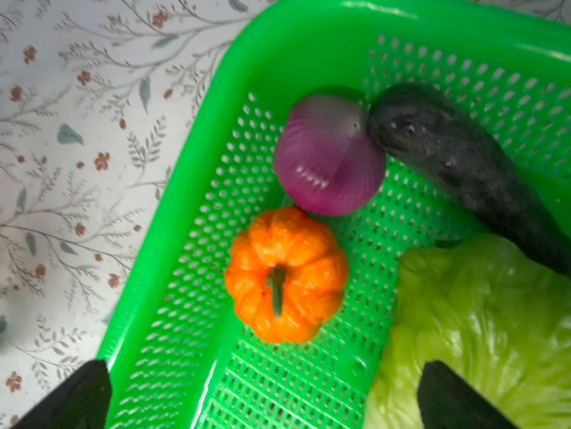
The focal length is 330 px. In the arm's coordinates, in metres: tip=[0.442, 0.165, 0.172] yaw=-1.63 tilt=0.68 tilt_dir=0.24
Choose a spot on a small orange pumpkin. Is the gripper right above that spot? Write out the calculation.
Small orange pumpkin: pixel (287, 273)
Where the gripper would land: (301, 316)
Offset right in the image ≈ -0.008 m
Offset up in the image ≈ 0.022 m
Image right, in the arm's axes = (cos(yaw), sin(yaw)) = (cos(-1.63), sin(-1.63)) = (-0.059, -0.998)
Image up, in the arm's axes = (-sin(yaw), cos(yaw)) = (0.998, -0.059)
Move = offset right * image right + offset up * image up = -0.008 * (-0.059, -0.998) + 0.022 * (0.998, -0.059) = (0.022, 0.007) m
Target = tip + move = (0.442, 0.165) + (0.022, 0.007) = (0.464, 0.172) m
Length of the move = sqrt(0.022^2 + 0.007^2) = 0.023 m
Lined up (within 0.02 m)? 0.023 >= 0.02, so no
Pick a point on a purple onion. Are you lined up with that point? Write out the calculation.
Purple onion: pixel (326, 161)
Where the gripper would land: (301, 316)
Offset right in the image ≈ 0.017 m
Offset up in the image ≈ 0.081 m
Image right, in the arm's axes = (cos(yaw), sin(yaw)) = (cos(-1.63), sin(-1.63)) = (-0.059, -0.998)
Image up, in the arm's axes = (-sin(yaw), cos(yaw)) = (0.998, -0.059)
Move = offset right * image right + offset up * image up = 0.017 * (-0.059, -0.998) + 0.081 * (0.998, -0.059) = (0.080, -0.022) m
Target = tip + move = (0.442, 0.165) + (0.080, -0.022) = (0.522, 0.143) m
Length of the move = sqrt(0.080^2 + (-0.022)^2) = 0.083 m
Lined up (within 0.02 m)? 0.083 >= 0.02, so no
